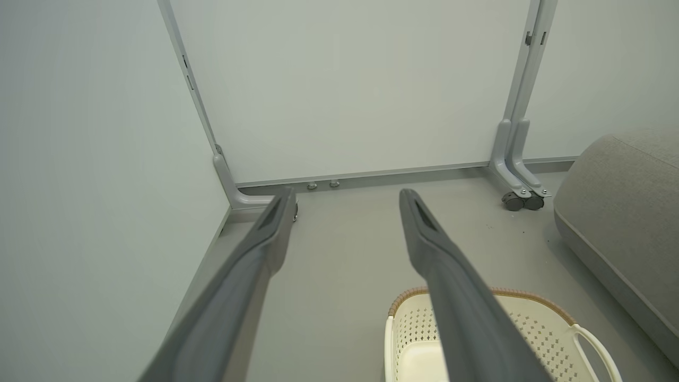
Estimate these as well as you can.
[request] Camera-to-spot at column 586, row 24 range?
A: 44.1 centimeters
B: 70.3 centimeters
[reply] B
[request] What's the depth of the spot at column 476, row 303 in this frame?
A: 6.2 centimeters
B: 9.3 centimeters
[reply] A
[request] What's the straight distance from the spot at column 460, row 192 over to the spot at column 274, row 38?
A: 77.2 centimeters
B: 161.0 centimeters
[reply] A
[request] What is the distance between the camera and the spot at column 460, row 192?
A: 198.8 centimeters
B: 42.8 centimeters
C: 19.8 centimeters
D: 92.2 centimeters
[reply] D
